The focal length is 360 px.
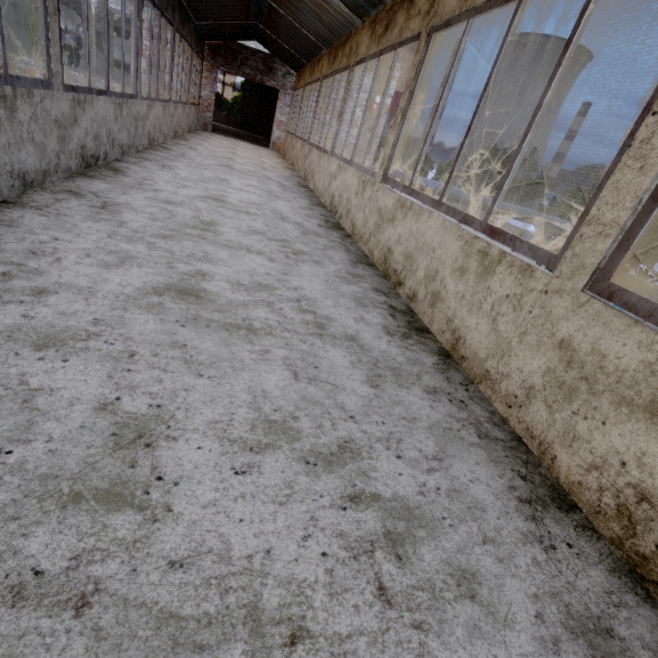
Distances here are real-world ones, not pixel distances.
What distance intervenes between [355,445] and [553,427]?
1.03 meters

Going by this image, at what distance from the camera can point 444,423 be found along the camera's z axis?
6.29ft

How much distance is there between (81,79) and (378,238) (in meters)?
15.5

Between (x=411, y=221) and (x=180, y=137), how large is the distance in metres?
9.59

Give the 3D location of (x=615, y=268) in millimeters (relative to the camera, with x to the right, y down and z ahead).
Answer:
(1315, -275, 1699)

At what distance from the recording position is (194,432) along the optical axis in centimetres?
141

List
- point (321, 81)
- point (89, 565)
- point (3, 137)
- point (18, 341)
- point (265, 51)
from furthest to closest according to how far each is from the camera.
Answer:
point (265, 51)
point (321, 81)
point (3, 137)
point (18, 341)
point (89, 565)

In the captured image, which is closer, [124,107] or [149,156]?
[124,107]

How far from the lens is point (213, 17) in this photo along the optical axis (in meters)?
10.4

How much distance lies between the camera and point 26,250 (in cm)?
232

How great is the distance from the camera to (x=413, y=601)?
1083 mm

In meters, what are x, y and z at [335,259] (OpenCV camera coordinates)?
(0.07, -0.76, 4.03)

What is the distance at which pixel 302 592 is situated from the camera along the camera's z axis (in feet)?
3.35

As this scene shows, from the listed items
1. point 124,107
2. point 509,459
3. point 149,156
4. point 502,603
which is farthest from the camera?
point 149,156

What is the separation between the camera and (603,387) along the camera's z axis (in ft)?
5.34

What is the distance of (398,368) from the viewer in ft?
7.52

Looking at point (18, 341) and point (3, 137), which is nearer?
point (18, 341)

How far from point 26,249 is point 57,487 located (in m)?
1.94

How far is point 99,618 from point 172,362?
1067mm

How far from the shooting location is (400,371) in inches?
89.6

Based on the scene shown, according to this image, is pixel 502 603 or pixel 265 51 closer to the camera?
pixel 502 603

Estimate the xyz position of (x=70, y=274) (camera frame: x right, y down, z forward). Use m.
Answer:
(-1.57, -0.33, 2.21)

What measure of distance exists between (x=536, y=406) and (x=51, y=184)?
459cm
